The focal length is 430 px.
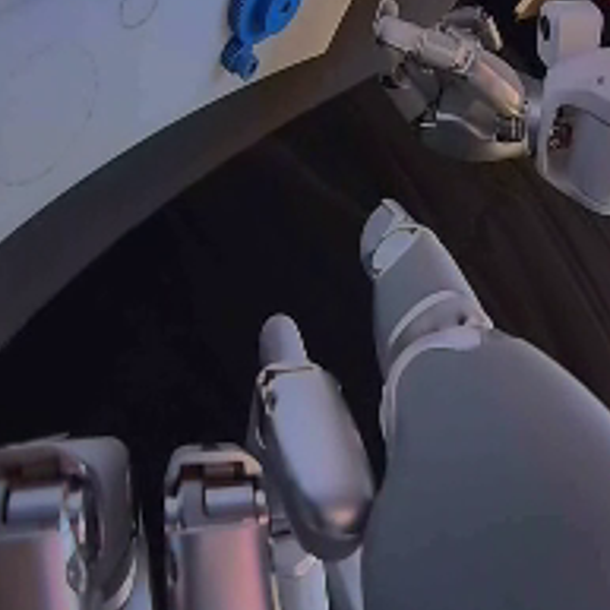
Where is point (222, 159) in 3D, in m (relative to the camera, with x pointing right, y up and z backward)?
(-0.086, 0.120, -0.437)

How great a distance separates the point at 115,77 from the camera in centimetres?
21.5

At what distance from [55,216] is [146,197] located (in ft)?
0.327

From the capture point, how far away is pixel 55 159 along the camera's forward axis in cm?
21.4

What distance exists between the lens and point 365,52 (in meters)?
0.539

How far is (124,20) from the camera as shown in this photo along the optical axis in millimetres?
193

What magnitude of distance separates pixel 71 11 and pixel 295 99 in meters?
0.342

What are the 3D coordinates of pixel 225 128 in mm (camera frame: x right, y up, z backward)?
(-76, 132, -394)

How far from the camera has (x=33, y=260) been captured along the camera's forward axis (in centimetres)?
25.5

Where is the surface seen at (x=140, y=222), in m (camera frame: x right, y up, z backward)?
(-0.144, 0.060, -0.367)

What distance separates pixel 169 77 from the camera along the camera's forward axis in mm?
255

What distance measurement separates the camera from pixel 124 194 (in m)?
0.316

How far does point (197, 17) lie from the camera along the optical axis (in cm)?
23.7

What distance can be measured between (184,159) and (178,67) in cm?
11.5

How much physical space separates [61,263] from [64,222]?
0.032 meters

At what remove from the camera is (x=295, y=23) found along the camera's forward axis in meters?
0.338
